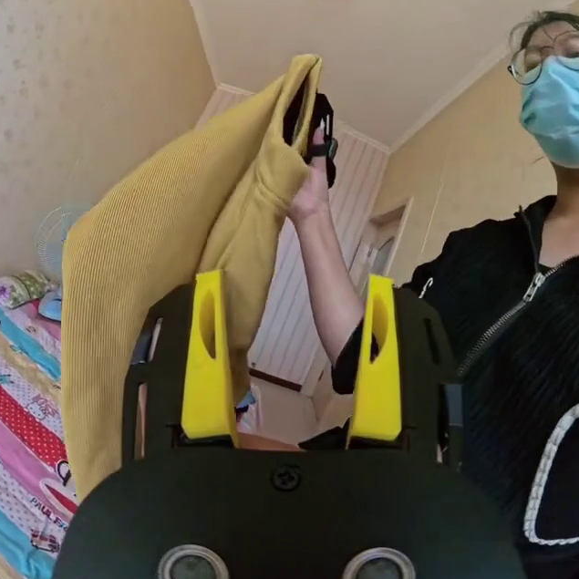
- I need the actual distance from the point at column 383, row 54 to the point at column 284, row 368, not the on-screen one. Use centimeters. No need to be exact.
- Around 265cm, point to point.
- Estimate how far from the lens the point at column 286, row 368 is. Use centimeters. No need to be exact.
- The depth is 235cm.
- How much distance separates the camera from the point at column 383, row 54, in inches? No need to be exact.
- Somewhere near 46in.
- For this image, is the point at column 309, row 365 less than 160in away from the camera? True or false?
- True.
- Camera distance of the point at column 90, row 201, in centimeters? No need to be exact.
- The depth is 117cm.
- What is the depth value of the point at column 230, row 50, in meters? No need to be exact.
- About 1.50m.
